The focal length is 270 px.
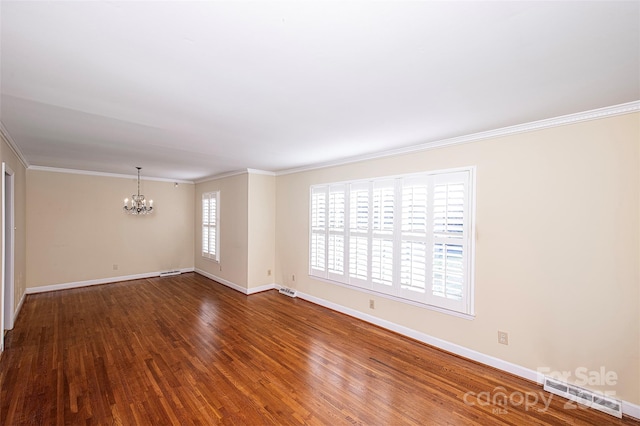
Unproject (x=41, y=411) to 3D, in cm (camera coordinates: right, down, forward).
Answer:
(-225, 161, 222)

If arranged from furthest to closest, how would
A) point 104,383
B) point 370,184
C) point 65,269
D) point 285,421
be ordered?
point 65,269, point 370,184, point 104,383, point 285,421

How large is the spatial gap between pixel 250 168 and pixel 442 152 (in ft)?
11.6

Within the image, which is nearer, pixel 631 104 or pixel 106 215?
pixel 631 104

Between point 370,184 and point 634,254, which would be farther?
point 370,184

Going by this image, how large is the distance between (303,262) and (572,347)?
383 cm

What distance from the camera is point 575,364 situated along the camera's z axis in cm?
248

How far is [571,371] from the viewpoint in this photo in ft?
8.23

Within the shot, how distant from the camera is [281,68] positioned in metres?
1.68

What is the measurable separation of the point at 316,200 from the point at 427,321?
2.62 meters

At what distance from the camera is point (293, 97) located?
6.88 feet

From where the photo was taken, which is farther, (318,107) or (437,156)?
(437,156)

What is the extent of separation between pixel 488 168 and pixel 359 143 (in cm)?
147

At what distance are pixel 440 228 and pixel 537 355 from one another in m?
1.51

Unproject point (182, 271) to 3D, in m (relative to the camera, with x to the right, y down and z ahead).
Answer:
(-3.66, 1.56, 7.29)

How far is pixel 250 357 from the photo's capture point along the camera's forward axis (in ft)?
10.2

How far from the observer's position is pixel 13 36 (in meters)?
1.39

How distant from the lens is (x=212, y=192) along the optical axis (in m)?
6.67

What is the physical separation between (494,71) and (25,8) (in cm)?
243

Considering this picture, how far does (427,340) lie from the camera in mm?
3455

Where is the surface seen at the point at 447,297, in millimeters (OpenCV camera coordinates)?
(1510, 1001, 3244)

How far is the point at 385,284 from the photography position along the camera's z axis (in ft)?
12.8

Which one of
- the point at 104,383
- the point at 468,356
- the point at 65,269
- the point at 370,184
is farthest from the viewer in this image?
the point at 65,269
